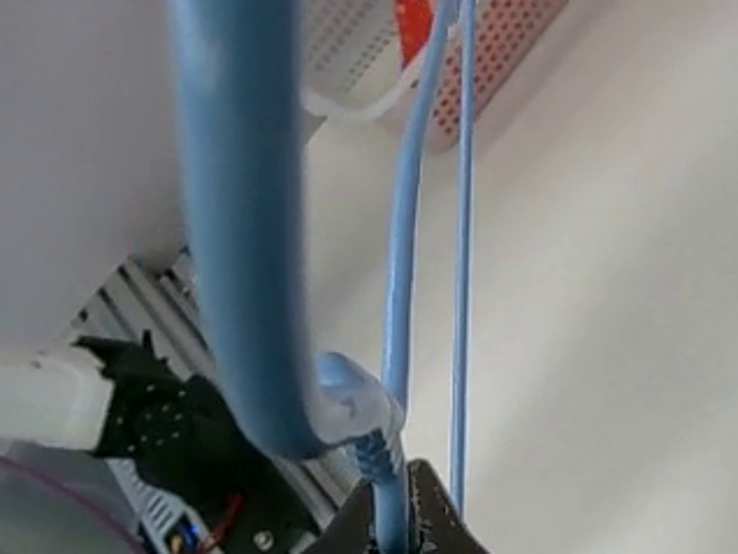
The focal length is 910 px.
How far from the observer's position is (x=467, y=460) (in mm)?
591

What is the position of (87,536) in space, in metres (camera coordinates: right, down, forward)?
(-0.241, 0.223, 0.775)

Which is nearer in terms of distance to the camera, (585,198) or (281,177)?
(281,177)

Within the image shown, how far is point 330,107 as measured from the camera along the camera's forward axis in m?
0.68

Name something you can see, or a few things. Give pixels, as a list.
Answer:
- bare blue wire hanger (235, 133)

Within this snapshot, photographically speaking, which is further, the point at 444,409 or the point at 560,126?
the point at 560,126

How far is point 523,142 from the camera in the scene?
695mm

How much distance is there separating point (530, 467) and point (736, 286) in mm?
167

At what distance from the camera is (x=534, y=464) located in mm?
560

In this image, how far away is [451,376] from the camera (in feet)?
2.07

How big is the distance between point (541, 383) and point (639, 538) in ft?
0.41

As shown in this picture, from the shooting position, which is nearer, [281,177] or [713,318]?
[281,177]

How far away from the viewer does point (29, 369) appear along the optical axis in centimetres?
56.6

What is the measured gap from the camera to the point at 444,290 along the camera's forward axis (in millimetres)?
671

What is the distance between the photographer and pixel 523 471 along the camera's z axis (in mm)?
563

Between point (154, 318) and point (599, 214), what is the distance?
43.9 cm

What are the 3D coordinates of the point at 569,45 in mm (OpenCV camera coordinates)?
(157, -180, 714)

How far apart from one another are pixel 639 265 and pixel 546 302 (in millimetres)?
67
